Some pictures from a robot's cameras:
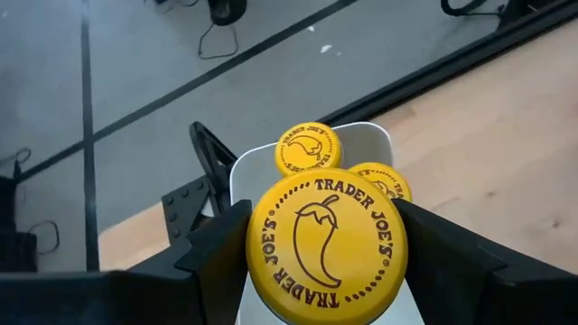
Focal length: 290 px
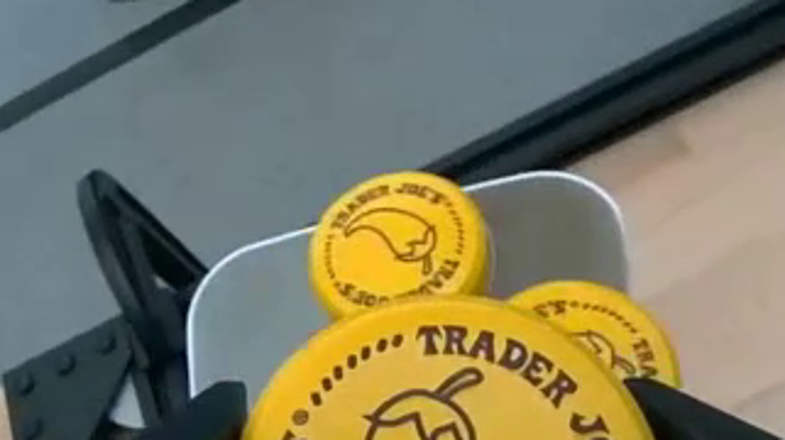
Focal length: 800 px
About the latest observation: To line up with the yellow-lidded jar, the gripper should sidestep right.
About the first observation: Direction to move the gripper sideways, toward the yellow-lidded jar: right.
